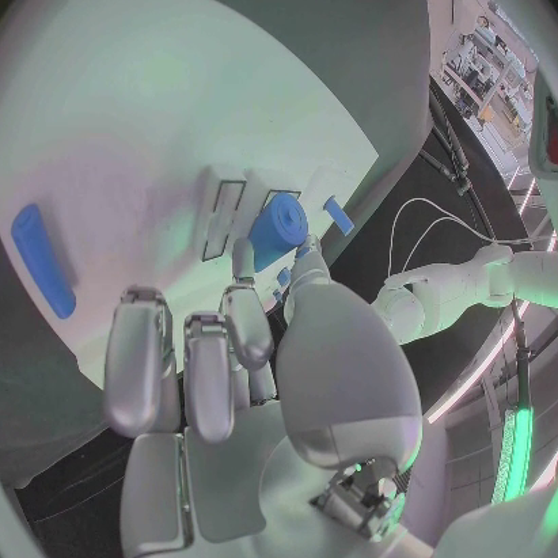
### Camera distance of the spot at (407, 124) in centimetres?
24.1 centimetres

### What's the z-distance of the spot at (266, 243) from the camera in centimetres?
12.2 centimetres

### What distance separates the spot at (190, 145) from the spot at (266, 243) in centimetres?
6.7 centimetres

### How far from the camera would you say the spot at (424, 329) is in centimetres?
27.4 centimetres

